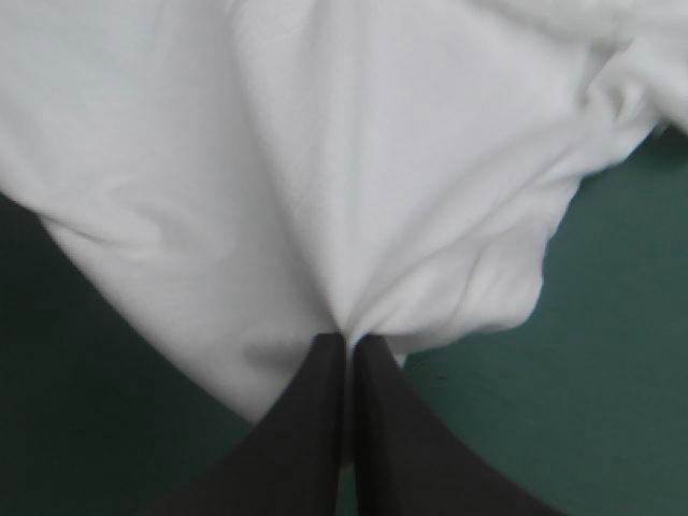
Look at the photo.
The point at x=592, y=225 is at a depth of 29.1 centimetres.
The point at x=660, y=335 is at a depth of 27.9 centimetres.
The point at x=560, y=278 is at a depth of 28.7 centimetres.
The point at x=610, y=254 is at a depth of 28.8 centimetres.
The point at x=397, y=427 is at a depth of 8.1 centimetres.
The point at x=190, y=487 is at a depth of 6.4 centimetres.
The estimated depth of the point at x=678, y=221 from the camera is 28.9 centimetres.
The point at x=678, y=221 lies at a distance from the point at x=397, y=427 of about 27.3 centimetres.
